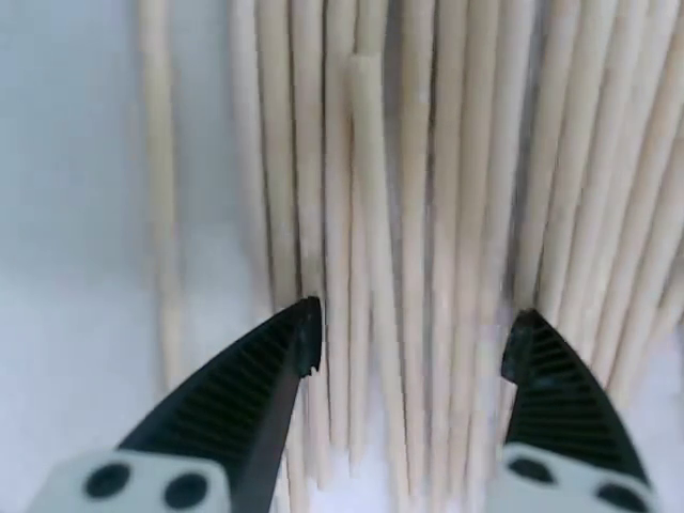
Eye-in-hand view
Could you tell me how far apart pixel <518, 487> and pixel <597, 133> really are? Reply in plain English.
Roughly 7.9 cm.
What depth does the camera see pixel <597, 133> at? Reply in plain English.
It's about 11.0 cm away.
distance pixel <200, 73> and pixel <506, 242>
Reply in plain English.
Looks like 8.5 cm.
How far does the camera sit from pixel <506, 242>? Reply in plain English.
Looks like 12.7 cm.
Identify the one closer to the camera: pixel <200, 73> or pixel <268, 239>. Reply in plain English.
That would be pixel <200, 73>.
